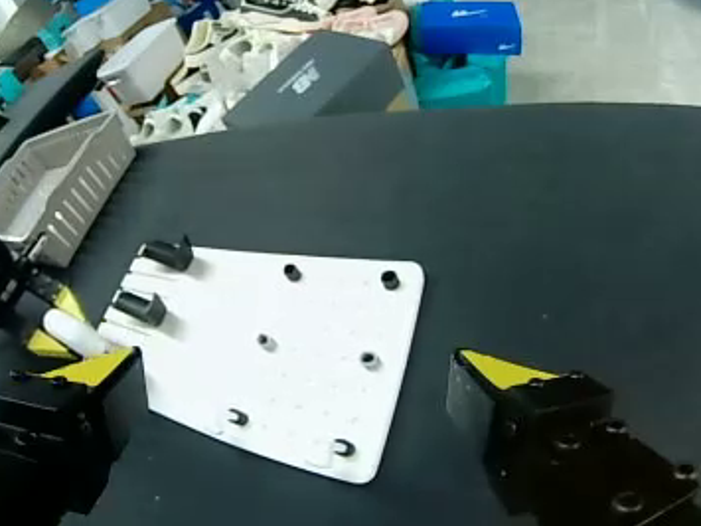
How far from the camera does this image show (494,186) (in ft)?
1.075

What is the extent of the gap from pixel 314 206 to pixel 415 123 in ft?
0.441

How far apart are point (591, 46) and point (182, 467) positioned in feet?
6.819

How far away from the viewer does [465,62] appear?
1.180m

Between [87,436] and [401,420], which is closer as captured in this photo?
[87,436]

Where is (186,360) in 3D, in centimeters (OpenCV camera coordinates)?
(-13.1, 8.3, 31.6)

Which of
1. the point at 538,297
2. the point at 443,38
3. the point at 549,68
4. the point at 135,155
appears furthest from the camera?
the point at 549,68

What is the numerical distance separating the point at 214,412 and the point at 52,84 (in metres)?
1.618

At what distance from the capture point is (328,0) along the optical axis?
3.627 feet

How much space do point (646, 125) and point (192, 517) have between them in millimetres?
497

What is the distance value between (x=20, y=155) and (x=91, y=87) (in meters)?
0.824

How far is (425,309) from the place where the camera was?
29.1 centimetres

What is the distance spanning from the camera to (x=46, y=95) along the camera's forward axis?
112.9cm

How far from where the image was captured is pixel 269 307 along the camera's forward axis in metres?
0.321

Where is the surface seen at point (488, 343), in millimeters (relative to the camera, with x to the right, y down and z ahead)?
(92, 54, 263)

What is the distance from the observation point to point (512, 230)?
30.1 cm

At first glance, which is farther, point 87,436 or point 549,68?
point 549,68

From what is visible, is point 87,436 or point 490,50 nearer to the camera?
point 87,436

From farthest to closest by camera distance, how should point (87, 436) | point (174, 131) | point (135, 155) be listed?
1. point (174, 131)
2. point (135, 155)
3. point (87, 436)

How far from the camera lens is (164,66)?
157.9 cm

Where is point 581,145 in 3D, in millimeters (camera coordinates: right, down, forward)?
(208, -95, 319)

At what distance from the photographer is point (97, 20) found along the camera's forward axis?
194.5 cm

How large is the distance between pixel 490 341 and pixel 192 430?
0.739ft
